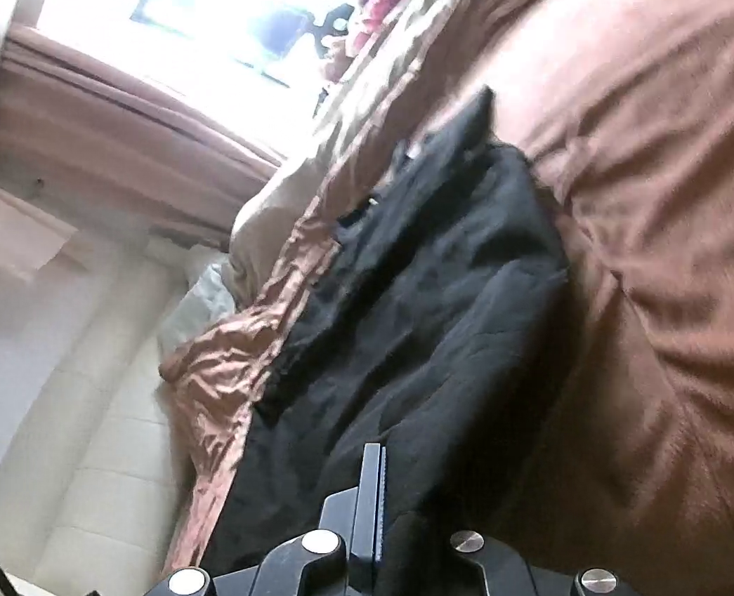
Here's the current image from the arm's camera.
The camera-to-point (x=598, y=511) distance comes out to 13.1 cm.
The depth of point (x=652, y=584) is 10.0 cm.
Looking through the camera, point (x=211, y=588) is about 6.3 cm away.
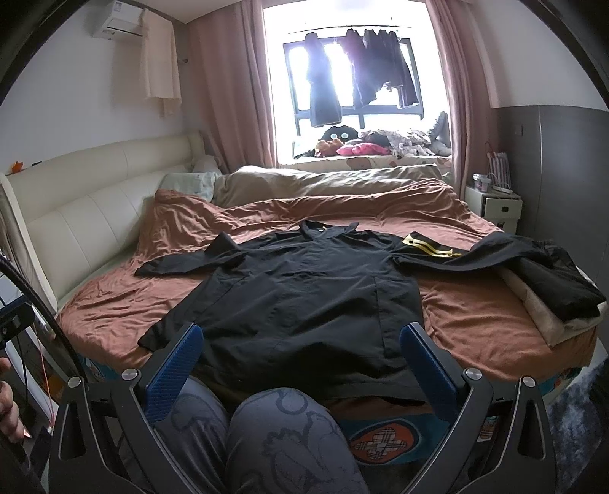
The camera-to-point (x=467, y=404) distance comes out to 4.8 cm.
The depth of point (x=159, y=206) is 114.4 cm.
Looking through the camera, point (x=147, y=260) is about 89.4 cm away.
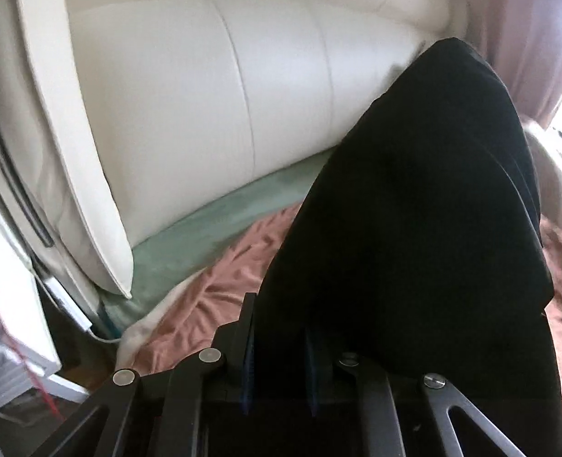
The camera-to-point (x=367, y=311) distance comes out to 8.9 cm.
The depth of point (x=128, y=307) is 37.9 cm.
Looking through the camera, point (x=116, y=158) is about 32.6 cm away.
